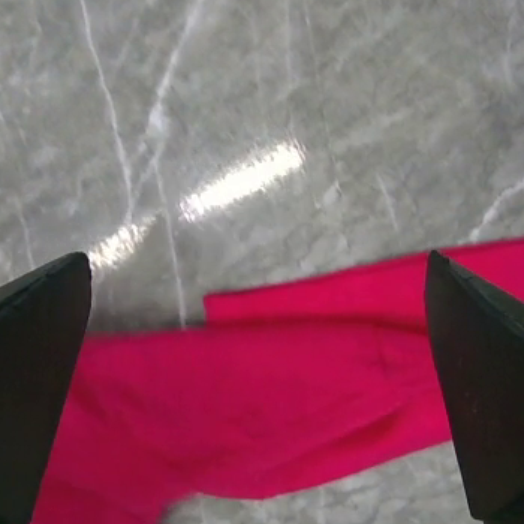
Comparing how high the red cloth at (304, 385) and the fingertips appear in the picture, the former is lower.
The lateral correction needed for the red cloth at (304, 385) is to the right.
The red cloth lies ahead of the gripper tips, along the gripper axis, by 4 cm.
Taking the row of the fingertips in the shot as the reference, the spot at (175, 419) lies below it.
